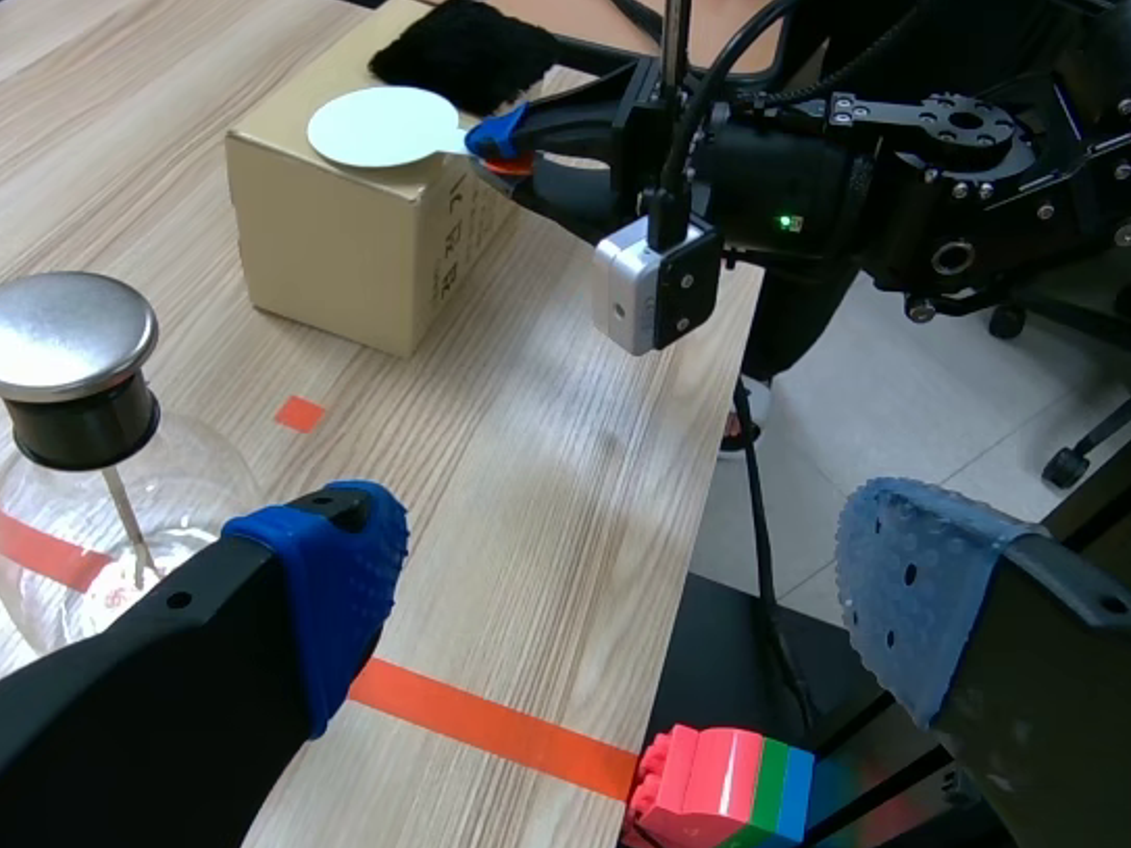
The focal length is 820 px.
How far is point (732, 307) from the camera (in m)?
0.513
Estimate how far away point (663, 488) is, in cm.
41.8
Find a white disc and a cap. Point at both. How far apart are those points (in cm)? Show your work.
White disc: at (371, 128), depth ≈ 38.8 cm
Cap: at (57, 342), depth ≈ 21.7 cm
Gap across the image ≈ 14.0 cm
Depth gap = 38.8 − 21.7 = 17.1 cm
Distance = √(gap across the image² + depth gap²) = √(14.0² + 17.1²) = 22.1 cm
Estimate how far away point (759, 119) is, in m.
0.317
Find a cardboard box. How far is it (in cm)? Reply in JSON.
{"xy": [357, 253], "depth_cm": 39.7}
